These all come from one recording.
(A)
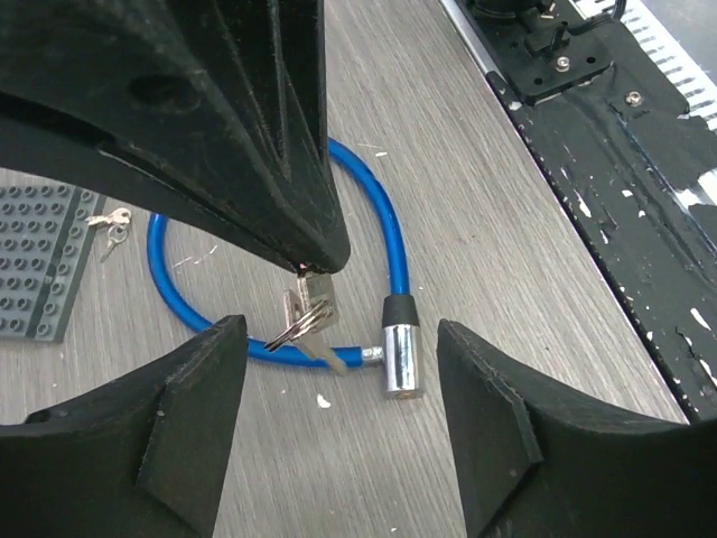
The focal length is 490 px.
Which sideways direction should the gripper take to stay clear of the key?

Right.

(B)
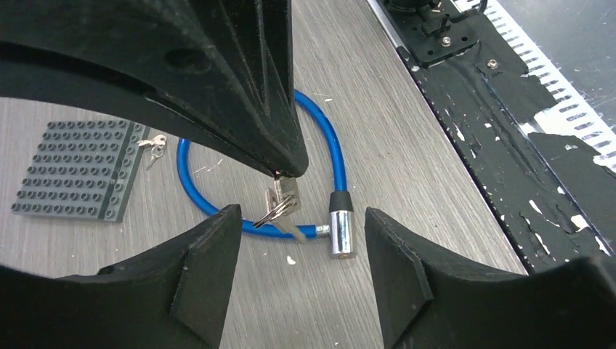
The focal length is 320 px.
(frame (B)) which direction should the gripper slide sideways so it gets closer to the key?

Left.

